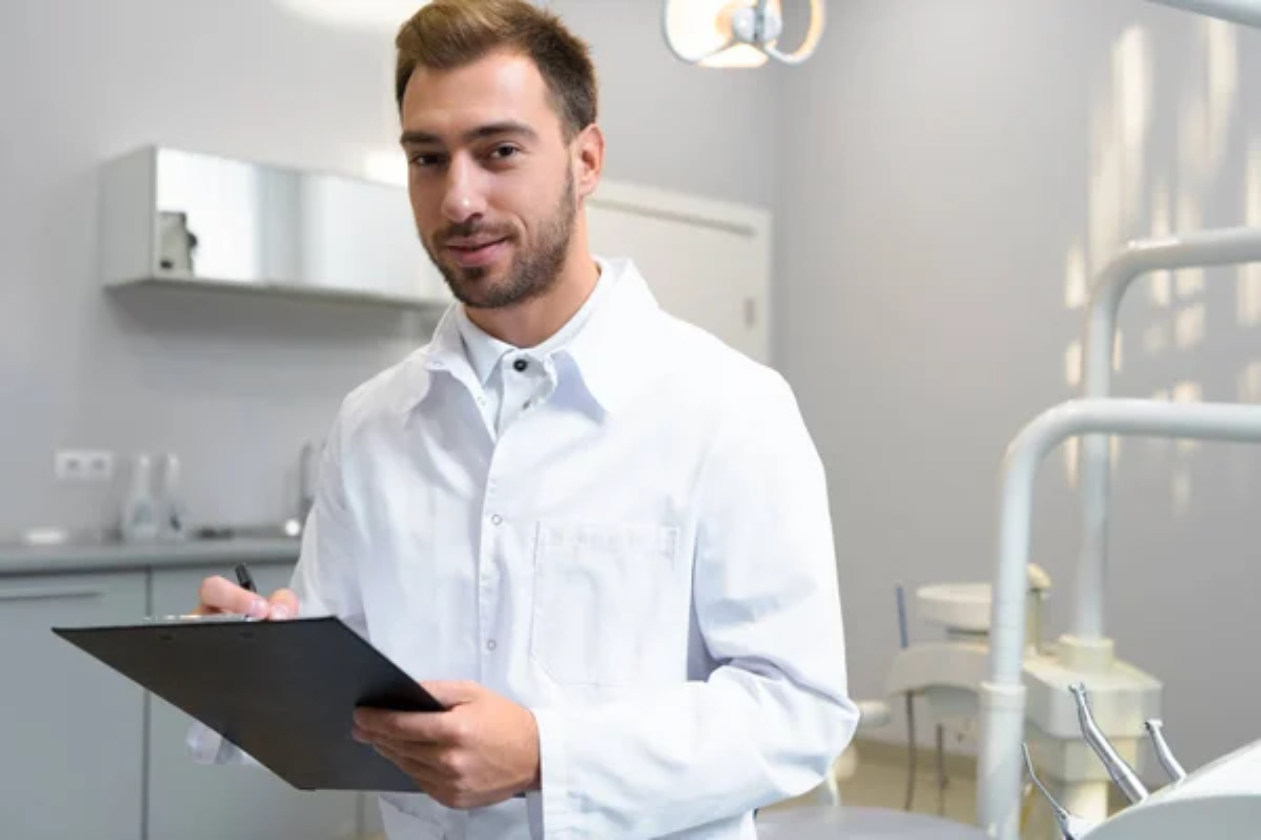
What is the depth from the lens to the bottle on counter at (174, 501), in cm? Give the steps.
Edge pixels: (170, 452), (174, 539)
Physical size parallel to the image plane ≈ 25.0 cm
Size in the image = √((174 − 170)² + (539 − 452)²) = 87 px
Focal length ≈ 1340 px
Depth = focal length × physical size ÷ size in the image = 1340 × 25.0 ÷ 87 = 385.1 cm
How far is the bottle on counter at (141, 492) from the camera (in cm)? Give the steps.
Edge pixels: (135, 455), (143, 541)
Physical size parallel to the image plane ≈ 24.2 cm
Size in the image = √((143 − 135)² + (541 − 455)²) = 86 px
Depth = focal length × physical size ÷ size in the image = 1340 × 24.2 ÷ 86 = 377.1 cm
